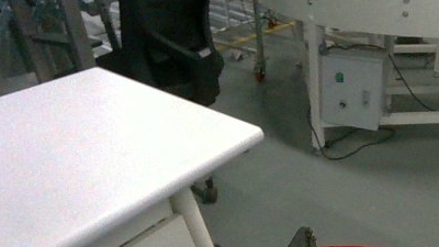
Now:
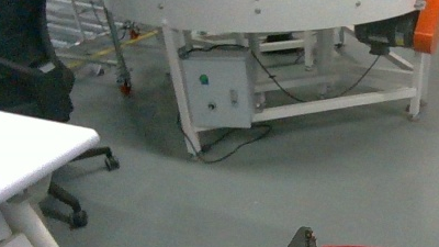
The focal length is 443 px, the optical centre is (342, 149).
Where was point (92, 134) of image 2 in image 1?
[257, 131]
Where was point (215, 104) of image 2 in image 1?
[346, 103]
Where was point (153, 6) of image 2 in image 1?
[302, 1]
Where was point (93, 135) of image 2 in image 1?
[258, 132]
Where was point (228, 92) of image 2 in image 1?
[361, 93]
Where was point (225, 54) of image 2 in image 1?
[363, 54]
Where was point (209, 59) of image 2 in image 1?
[347, 58]
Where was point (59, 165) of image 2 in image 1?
[227, 159]
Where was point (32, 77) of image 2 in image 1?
[192, 60]
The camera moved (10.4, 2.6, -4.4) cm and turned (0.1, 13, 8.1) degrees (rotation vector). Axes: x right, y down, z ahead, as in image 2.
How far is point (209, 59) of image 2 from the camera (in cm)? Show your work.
Match in image 1: (347, 58)
Lens distortion: small
Without the rotation = (347, 58) rotated by (-0.1, -13, -8.1) degrees = (232, 64)
Shift in x = 232 − 209 = 23 px
Pixels from centre = 232 − 342 = -110 px
Depth = (focal length × move right − pixels from centre × move ahead) / shift = (443 × 10.4 − (-110) × (-4.4)) / 23 = (4607.2 − 484) / 23 = 4123.2 / 23 = 179.3 cm
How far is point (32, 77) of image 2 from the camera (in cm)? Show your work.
Match in image 1: (192, 60)
Lens distortion: small
Without the rotation = (192, 60) rotated by (-0.1, -13, -8.1) degrees = (56, 83)
Shift in x = 56 − 32 = 24 px
Pixels from centre = 56 − 342 = -286 px
Depth = (focal length × move right − pixels from centre × move ahead) / shift = (443 × 10.4 − (-286) × (-4.4)) / 24 = (4607.2 − 1258.4) / 24 = 3348.8 / 24 = 139.5 cm
